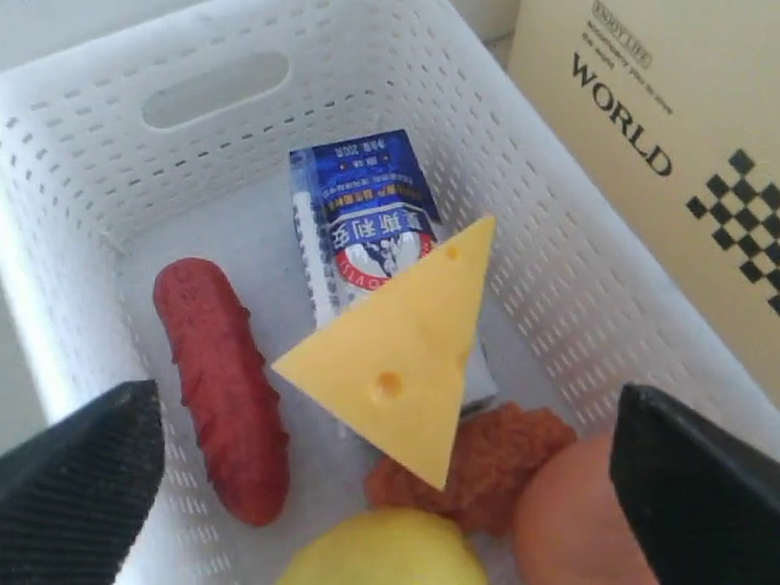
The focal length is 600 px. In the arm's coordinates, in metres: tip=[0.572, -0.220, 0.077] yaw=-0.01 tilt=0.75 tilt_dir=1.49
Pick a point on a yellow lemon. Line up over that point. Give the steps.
Yellow lemon: at (391, 545)
Going straight down, the gripper lands at: (388, 439)
Offset right in the picture ≈ 0.002 m
Offset up in the picture ≈ -0.023 m
Picture right, in the arm's axes = (cos(yaw), sin(yaw)) = (cos(-0.01), sin(-0.01)) = (1.000, -0.010)
Picture up, in the arm's axes = (-sin(yaw), cos(yaw)) = (0.010, 1.000)
Move = offset right * picture right + offset up * picture up = 0.002 * (1.000, -0.010) + (-0.023) * (0.010, 1.000) = (0.002, -0.023) m
Target = tip + move = (0.572, -0.220) + (0.002, -0.023) = (0.574, -0.243) m
Length of the move = sqrt(0.002^2 + (-0.023)^2) = 0.023 m
Lined up already (within 0.02 m)? 0.023 >= 0.02, so no
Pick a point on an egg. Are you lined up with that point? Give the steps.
Egg: at (575, 539)
Going straight down, the gripper lands at: (388, 439)
Offset right in the picture ≈ 0.051 m
Offset up in the picture ≈ -0.021 m
Picture right, in the arm's axes = (cos(yaw), sin(yaw)) = (cos(-0.01), sin(-0.01)) = (1.000, -0.010)
Picture up, in the arm's axes = (-sin(yaw), cos(yaw)) = (0.010, 1.000)
Move = offset right * picture right + offset up * picture up = 0.051 * (1.000, -0.010) + (-0.021) * (0.010, 1.000) = (0.051, -0.022) m
Target = tip + move = (0.572, -0.220) + (0.051, -0.022) = (0.623, -0.242) m
Length of the move = sqrt(0.051^2 + (-0.022)^2) = 0.056 m
Lined up (within 0.02 m)? 0.056 >= 0.02, so no
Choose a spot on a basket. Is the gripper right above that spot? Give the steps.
Basket: at (148, 137)
Going straight down, the gripper lands at: (388, 439)
Offset right in the picture ≈ -0.081 m
Offset up in the picture ≈ 0.105 m
Picture right, in the arm's axes = (cos(yaw), sin(yaw)) = (cos(-0.01), sin(-0.01)) = (1.000, -0.010)
Picture up, in the arm's axes = (-sin(yaw), cos(yaw)) = (0.010, 1.000)
Move = offset right * picture right + offset up * picture up = -0.081 * (1.000, -0.010) + 0.105 * (0.010, 1.000) = (-0.080, 0.106) m
Target = tip + move = (0.572, -0.220) + (-0.080, 0.106) = (0.492, -0.114) m
Length of the move = sqrt((-0.080)^2 + 0.106^2) = 0.133 m
Lined up (within 0.02 m)? 0.133 >= 0.02, so no
